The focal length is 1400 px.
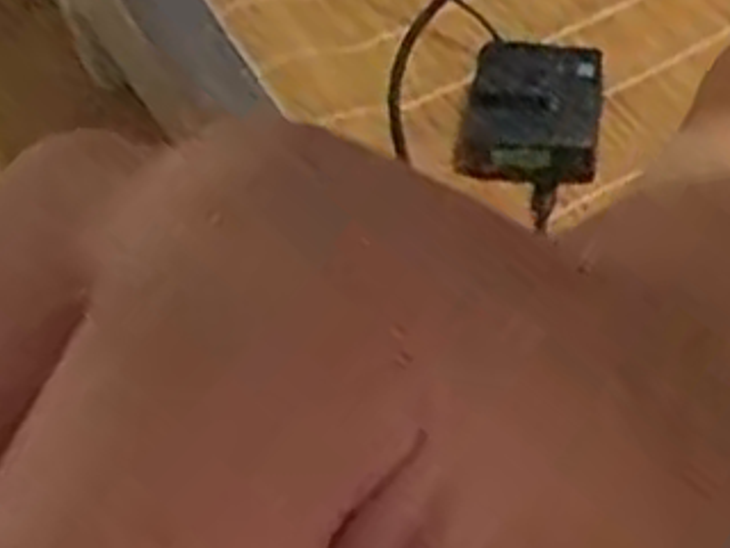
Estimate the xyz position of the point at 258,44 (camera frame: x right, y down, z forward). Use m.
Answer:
(-0.063, -0.138, 0.846)

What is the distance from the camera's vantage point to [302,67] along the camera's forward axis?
813mm

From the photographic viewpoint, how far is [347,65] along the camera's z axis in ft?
2.72

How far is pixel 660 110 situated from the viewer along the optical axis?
0.78 meters

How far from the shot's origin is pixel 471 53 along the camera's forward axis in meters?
0.81

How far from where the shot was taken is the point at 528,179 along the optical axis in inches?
29.30

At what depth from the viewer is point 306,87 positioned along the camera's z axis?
0.80 metres

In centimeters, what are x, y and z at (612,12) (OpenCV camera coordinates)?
(14.7, -15.6, 81.7)

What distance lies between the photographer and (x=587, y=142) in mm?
758

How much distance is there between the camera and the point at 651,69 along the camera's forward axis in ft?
2.60

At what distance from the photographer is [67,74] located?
130.2 cm

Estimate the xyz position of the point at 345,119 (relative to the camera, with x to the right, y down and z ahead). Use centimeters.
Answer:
(-1.0, -8.7, 79.1)
